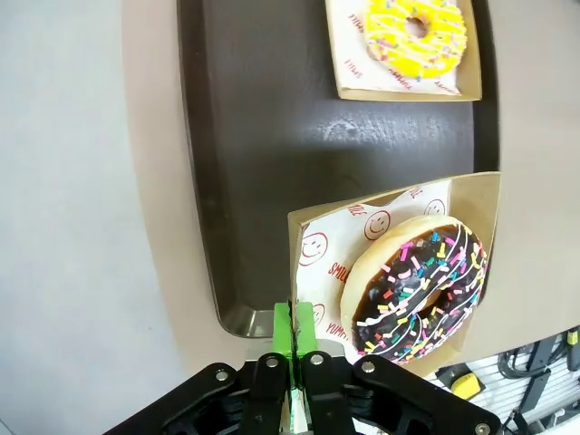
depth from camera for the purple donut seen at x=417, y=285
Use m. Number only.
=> 0.148
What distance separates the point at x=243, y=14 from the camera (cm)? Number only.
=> 25.4
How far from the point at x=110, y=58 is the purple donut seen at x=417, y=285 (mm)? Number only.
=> 334
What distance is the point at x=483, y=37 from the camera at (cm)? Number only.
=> 23.6
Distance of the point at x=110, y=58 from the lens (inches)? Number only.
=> 10.5
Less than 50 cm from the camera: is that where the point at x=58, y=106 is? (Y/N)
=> Y.
